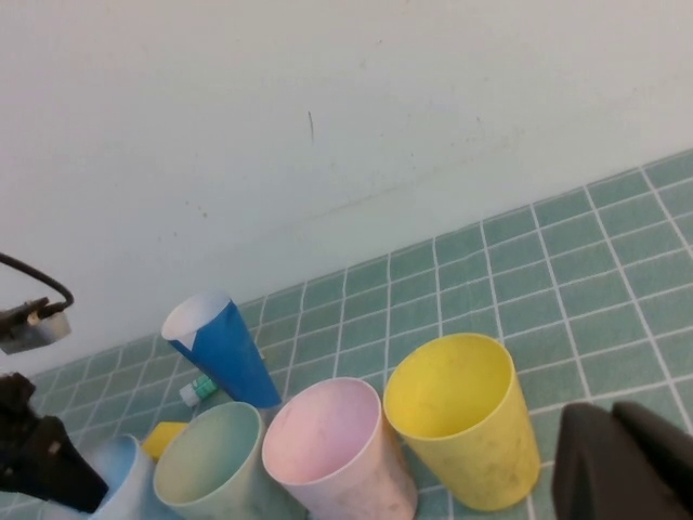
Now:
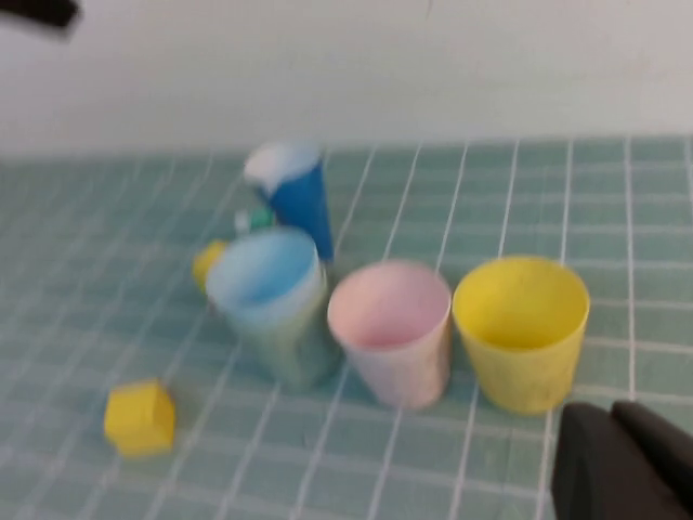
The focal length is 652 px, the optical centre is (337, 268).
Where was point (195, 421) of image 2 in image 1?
out of view
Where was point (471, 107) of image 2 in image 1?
[380, 219]
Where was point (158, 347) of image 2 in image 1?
out of view
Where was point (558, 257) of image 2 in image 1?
[495, 335]
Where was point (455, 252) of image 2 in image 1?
[398, 358]
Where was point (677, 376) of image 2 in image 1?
hidden
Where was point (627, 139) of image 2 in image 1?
[531, 204]
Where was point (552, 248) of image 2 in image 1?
[488, 327]
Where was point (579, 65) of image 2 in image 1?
[461, 153]
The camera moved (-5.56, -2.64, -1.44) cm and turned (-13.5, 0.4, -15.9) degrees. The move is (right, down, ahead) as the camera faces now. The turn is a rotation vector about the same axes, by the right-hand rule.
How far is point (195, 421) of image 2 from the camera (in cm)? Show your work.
Same point in image 1: out of view, so can't triangulate
Estimated depth ≈ 46.9 cm
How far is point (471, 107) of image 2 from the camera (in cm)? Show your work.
Same point in image 1: (380, 219)
Lens distortion: small
Corrected for the turn = (380, 219) rotated by (13.5, -0.4, 15.9) degrees = (411, 75)
Parallax in x = 411 - 471 = -60 px
Pixels from centre = 411 - 337 = 74 px
Depth = (focal length * move right - pixels from centre * move ahead) / parallax = (652 * (-5.56) - 74 * (-1.44)) / (-60) = (-3625.12 - (-106.56)) / (-60) = -3518.56 / (-60) = 58.6 cm
